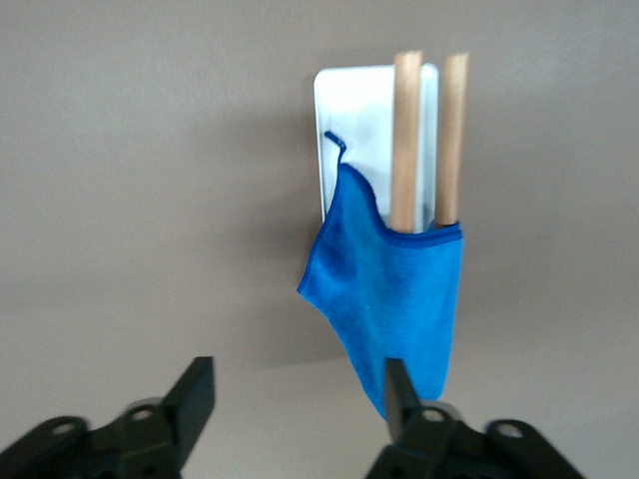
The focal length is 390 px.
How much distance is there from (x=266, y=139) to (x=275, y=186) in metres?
0.042

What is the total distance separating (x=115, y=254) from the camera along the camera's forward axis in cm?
35.1

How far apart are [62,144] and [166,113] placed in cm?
8.9

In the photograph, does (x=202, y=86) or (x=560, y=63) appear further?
(x=560, y=63)

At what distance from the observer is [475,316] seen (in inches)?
16.72

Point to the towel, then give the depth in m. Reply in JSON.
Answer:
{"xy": [394, 289], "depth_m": 0.266}

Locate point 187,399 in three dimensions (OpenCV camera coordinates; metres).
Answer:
(-0.044, 0.051, 0.125)

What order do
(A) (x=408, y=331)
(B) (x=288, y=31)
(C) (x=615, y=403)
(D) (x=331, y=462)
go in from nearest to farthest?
(A) (x=408, y=331) → (B) (x=288, y=31) → (D) (x=331, y=462) → (C) (x=615, y=403)

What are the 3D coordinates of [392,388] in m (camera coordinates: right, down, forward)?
(0.024, 0.050, 0.133)

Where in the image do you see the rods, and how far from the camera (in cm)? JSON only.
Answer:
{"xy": [406, 140], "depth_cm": 21.7}

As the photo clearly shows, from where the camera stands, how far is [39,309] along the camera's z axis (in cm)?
35.8

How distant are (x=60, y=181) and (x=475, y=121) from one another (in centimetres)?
37.0

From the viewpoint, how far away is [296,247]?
0.372m

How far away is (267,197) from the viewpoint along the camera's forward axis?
0.353 meters

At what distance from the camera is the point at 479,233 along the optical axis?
393 millimetres

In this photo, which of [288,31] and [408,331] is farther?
[288,31]

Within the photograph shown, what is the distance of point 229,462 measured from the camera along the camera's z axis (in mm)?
444

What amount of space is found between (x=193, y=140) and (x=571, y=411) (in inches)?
21.65

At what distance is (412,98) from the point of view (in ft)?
0.682
